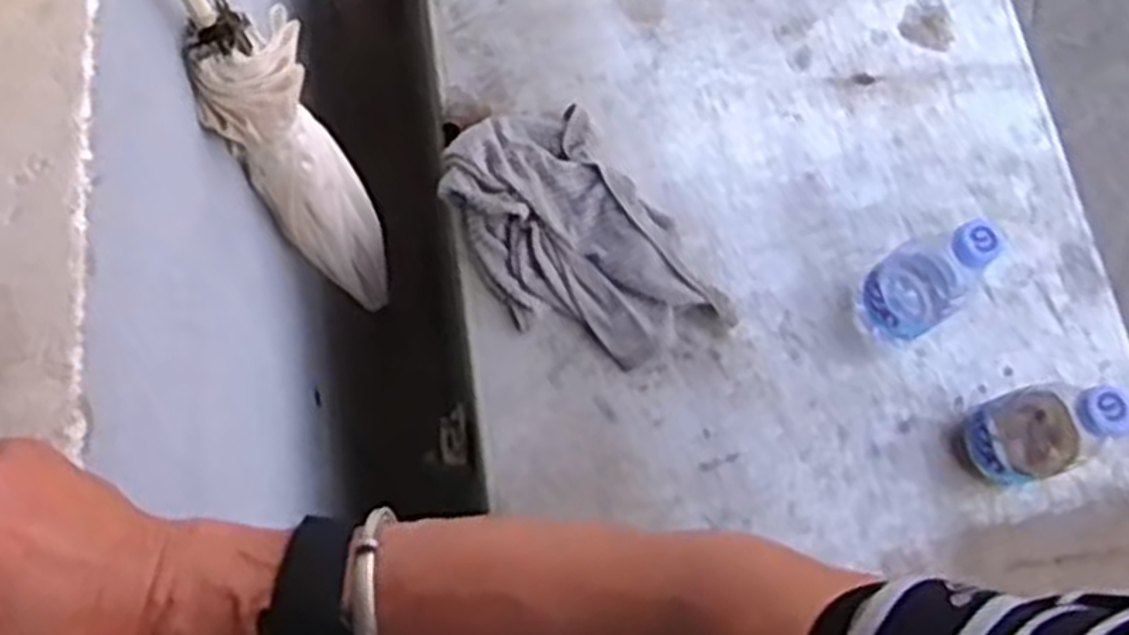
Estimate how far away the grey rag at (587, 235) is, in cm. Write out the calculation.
Opposite edges: (479, 116), (655, 358)
True size ≈ 24.6 cm
Size in pixels = √((655 - 479)² + (358 - 116)²) = 299 px
Focal length ≈ 1080 px
Distance from the camera = focal length × true size / size in pixels = 1080 × 24.6 / 299 = 88.9 cm
